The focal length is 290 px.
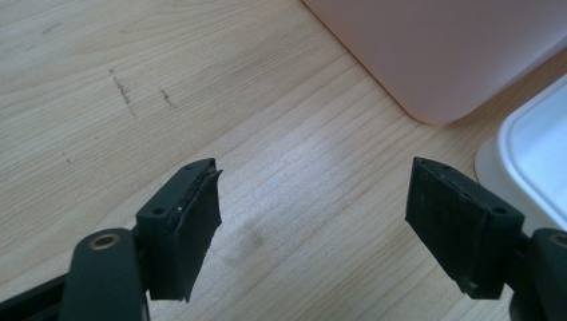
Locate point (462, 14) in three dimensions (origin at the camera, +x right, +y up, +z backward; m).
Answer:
(0.071, 0.059, -0.115)

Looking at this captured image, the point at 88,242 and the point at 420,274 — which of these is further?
the point at 420,274

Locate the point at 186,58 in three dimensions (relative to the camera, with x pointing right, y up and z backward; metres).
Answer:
(-0.062, 0.065, -0.184)

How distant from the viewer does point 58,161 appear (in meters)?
0.158

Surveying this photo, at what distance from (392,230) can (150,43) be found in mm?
185

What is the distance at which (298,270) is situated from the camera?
14.1 cm

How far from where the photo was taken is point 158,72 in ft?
0.589

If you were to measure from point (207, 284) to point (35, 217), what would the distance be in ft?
0.317

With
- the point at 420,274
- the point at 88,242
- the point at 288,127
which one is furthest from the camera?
the point at 288,127

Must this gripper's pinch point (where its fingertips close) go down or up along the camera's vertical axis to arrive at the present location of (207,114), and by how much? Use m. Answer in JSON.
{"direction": "up", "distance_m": 0.035}

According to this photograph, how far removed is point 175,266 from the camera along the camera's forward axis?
0.069 m

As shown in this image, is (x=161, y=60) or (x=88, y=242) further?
(x=161, y=60)

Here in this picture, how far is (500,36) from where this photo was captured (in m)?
0.110

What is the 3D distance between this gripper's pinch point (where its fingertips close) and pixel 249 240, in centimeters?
5.3

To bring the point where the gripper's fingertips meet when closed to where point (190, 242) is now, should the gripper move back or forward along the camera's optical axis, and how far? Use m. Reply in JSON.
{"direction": "back", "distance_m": 0.036}

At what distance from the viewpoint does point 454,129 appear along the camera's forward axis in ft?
0.555

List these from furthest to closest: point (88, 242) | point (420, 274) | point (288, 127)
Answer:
point (288, 127)
point (420, 274)
point (88, 242)

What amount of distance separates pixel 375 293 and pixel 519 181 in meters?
0.083

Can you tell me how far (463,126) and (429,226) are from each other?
0.108m

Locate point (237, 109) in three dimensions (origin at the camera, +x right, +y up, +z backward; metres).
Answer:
(-0.027, 0.031, -0.171)

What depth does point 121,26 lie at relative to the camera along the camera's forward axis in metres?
0.192

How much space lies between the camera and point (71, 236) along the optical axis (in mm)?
145

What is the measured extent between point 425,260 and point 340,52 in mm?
131

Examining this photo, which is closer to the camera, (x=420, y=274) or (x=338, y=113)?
(x=420, y=274)

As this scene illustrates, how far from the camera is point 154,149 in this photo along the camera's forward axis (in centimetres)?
16.2

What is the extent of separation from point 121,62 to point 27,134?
0.218 feet

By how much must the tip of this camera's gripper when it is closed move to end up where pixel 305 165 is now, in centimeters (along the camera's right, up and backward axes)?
(0.2, 0.5, -4.6)
